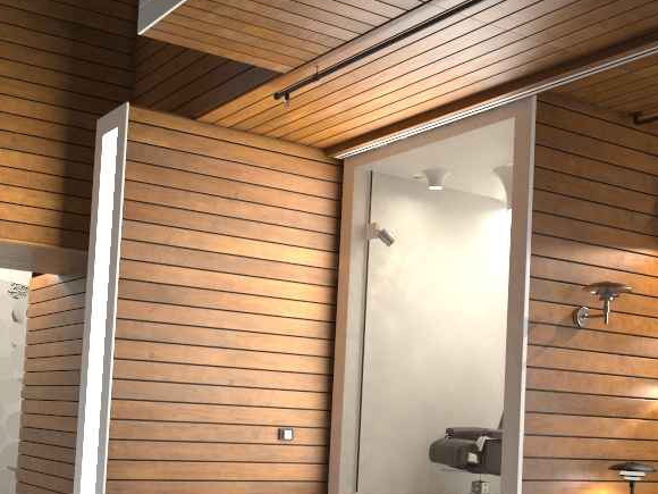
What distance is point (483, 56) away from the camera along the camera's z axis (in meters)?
5.70

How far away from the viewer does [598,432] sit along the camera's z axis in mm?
6176

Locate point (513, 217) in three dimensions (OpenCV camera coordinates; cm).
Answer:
(112, -17, 613)

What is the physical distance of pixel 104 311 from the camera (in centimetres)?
683

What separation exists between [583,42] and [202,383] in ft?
11.1

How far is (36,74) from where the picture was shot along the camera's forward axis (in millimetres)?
7832

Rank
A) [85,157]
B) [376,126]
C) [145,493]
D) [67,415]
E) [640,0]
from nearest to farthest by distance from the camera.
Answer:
[640,0]
[145,493]
[376,126]
[85,157]
[67,415]

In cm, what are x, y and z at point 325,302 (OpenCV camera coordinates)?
(-3, 42, 761)

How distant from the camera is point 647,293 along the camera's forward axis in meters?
6.55

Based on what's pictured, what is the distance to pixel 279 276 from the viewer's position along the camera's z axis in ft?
24.4

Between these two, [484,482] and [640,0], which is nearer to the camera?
[640,0]

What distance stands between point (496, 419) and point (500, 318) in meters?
0.84

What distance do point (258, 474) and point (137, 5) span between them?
390cm

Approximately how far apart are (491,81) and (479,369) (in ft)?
9.40

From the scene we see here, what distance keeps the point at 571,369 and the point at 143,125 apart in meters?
3.28

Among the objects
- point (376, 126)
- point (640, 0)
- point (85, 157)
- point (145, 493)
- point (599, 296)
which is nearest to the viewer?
point (640, 0)

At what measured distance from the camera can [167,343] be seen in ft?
22.6

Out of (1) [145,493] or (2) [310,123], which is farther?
(2) [310,123]

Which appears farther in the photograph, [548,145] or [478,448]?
[478,448]

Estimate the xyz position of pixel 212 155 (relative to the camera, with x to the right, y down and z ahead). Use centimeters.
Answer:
(-82, -64, 724)

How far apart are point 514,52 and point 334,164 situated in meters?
2.43

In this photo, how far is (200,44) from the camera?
576 cm

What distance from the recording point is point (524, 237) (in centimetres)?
602
